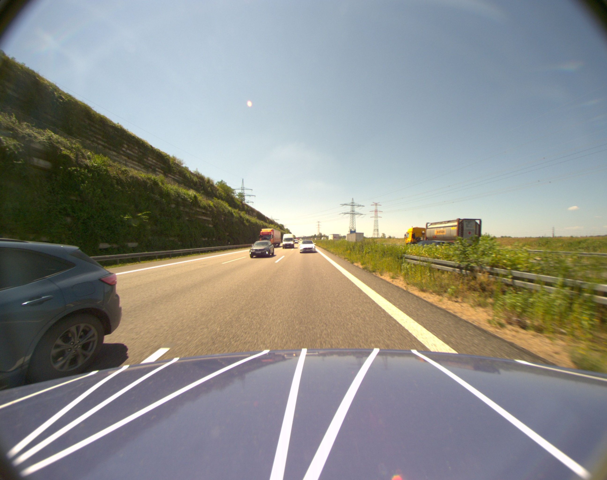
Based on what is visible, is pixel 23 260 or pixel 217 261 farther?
pixel 217 261

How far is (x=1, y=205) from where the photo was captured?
11.5 metres

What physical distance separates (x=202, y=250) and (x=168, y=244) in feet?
12.7

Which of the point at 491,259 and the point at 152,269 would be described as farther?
the point at 152,269

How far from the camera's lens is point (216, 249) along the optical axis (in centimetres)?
3619

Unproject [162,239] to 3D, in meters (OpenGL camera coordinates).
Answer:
(-16.04, 0.28, -24.01)

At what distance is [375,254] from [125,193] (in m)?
23.3

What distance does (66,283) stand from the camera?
2556 millimetres

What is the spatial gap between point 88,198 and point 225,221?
1156 inches

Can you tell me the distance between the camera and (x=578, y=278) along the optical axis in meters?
3.48

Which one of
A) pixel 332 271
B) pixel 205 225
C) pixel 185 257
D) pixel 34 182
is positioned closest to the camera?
pixel 332 271

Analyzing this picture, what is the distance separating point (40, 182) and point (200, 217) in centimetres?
2126

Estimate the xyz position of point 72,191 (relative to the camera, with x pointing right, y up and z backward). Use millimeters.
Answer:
(-16952, 3719, -15525)

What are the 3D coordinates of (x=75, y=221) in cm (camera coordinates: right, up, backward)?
(-1659, 148, -1543)

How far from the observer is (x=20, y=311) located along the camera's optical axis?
6.67 feet

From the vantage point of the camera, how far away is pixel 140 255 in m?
17.0

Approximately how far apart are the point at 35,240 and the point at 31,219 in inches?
52.5

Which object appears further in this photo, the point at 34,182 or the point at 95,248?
the point at 95,248

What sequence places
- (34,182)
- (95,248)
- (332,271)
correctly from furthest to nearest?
(95,248), (34,182), (332,271)

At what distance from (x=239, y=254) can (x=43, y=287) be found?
947 inches

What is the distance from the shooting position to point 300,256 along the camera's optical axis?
2109 cm

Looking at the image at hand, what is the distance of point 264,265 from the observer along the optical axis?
14.1 metres

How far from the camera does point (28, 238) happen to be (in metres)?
12.4
